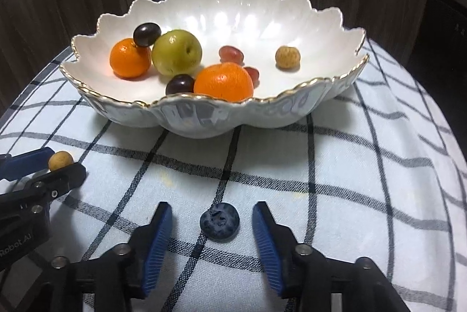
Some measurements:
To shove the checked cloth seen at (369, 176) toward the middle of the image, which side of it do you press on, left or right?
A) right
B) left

A

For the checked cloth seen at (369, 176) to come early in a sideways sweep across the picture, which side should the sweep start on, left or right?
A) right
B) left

A

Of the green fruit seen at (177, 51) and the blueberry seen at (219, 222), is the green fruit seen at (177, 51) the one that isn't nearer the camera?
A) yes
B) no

A

